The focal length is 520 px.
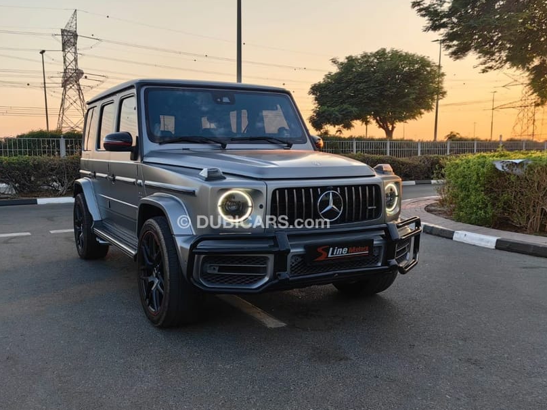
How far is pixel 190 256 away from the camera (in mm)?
3348

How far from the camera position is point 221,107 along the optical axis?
4706 mm

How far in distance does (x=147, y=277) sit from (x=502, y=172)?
20.9ft

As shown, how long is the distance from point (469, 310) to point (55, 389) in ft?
10.8

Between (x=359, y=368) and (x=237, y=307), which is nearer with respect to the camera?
(x=359, y=368)

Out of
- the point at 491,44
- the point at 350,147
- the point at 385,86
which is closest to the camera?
the point at 491,44

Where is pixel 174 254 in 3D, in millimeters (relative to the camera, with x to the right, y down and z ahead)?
(-687, 344, 3564)

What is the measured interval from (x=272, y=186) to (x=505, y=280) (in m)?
3.36

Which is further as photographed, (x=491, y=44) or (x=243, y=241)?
(x=491, y=44)

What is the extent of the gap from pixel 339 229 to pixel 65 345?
2.08 metres

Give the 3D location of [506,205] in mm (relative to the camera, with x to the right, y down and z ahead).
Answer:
(3710, 8, 8461)

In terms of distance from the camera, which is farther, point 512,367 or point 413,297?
point 413,297

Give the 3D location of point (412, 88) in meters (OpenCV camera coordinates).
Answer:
(11.52, -9.68, 43.97)

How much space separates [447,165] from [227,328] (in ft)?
23.2

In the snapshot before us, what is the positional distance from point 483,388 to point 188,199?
216 centimetres

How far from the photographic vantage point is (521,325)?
409cm

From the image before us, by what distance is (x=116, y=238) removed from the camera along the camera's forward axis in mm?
5014

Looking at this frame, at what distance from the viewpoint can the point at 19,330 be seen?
3.84m

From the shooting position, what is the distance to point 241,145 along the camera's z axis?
453cm

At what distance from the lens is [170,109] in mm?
4567

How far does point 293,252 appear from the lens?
3355 mm

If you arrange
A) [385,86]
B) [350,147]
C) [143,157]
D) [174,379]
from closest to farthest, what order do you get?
1. [174,379]
2. [143,157]
3. [350,147]
4. [385,86]

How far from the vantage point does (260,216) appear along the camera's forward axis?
3.37 meters
